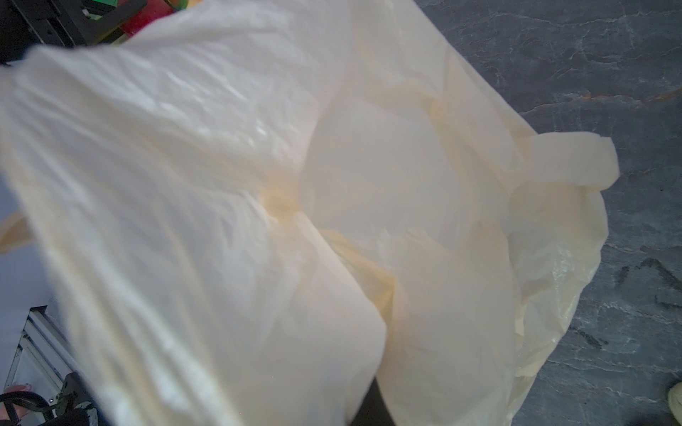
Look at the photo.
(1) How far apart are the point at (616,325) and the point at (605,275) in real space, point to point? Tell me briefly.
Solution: It comes to 0.037 m.
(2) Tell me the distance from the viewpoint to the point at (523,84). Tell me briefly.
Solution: The camera is 0.242 m from the point at (523,84).
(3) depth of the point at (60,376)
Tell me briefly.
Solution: The depth is 0.446 m.
